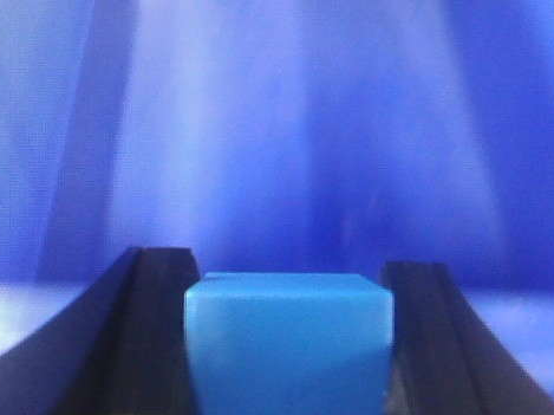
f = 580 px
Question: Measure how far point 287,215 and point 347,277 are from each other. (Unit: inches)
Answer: About 11.4 in.

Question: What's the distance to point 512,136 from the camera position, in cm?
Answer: It's roughly 41.3 cm from the lens.

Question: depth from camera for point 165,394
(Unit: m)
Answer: Around 0.079 m.

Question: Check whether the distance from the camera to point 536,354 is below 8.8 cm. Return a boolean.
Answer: False

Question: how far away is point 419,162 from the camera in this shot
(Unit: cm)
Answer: Maybe 43.8 cm.

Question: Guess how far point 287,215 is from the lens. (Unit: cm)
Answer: The depth is 39.6 cm.

